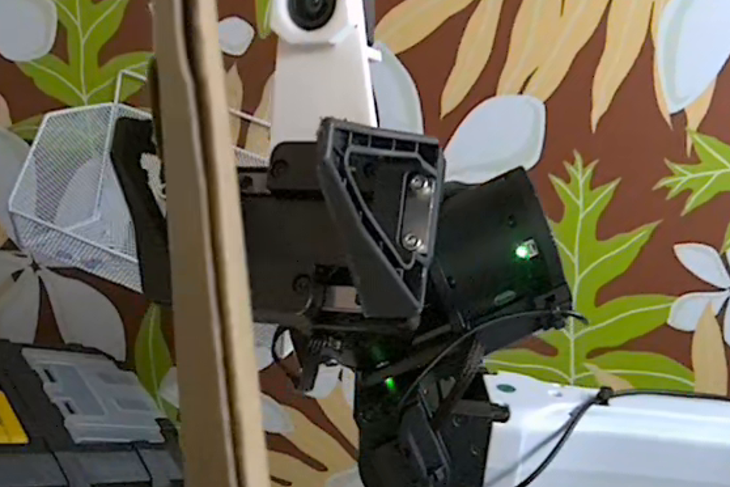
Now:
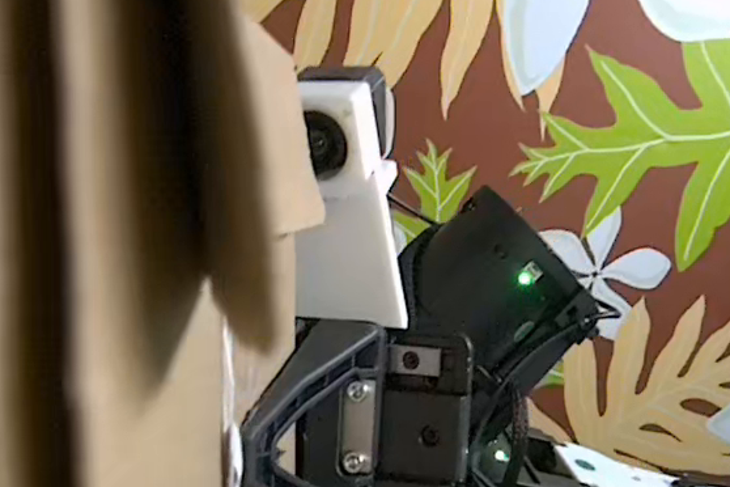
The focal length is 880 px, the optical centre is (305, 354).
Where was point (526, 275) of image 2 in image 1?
moved
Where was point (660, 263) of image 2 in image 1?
out of view
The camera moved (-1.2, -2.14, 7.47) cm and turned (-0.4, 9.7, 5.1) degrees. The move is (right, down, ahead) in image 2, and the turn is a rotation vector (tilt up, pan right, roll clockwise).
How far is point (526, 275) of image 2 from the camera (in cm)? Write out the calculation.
Same point in image 1: it moved, so can't triangulate
Estimated depth ≈ 35.4 cm
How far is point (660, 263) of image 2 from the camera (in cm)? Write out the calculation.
Same point in image 1: out of view, so can't triangulate
Estimated depth ≈ 69.0 cm
